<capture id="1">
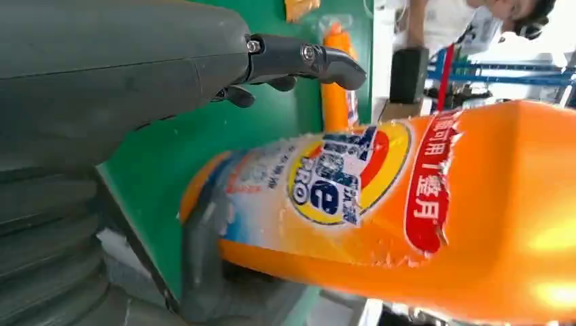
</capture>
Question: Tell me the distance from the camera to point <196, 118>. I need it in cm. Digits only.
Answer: 34.8

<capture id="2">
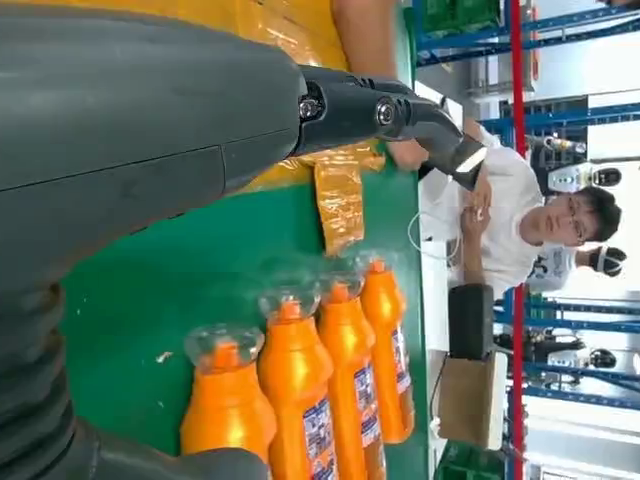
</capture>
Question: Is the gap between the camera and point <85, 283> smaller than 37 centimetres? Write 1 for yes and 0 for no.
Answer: 1

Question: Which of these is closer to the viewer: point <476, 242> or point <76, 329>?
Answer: point <76, 329>

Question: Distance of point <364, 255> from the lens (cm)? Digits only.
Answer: 66.2

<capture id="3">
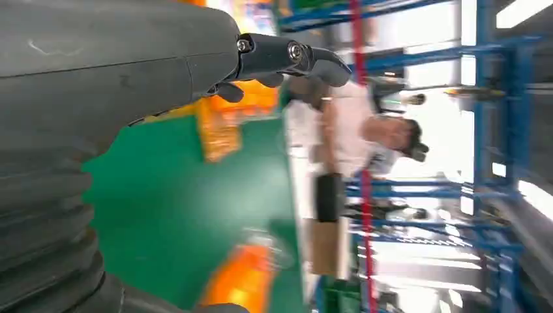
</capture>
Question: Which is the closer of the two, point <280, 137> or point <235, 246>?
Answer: point <235, 246>

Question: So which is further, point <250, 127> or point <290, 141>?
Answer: point <290, 141>

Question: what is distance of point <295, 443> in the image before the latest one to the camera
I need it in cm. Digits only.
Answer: 41.6

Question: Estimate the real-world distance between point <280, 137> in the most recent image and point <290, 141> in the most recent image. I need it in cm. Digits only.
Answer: 6.7

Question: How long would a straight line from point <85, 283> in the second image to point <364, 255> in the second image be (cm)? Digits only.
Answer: 43.3

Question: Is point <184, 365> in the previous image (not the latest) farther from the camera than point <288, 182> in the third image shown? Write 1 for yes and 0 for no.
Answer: 0

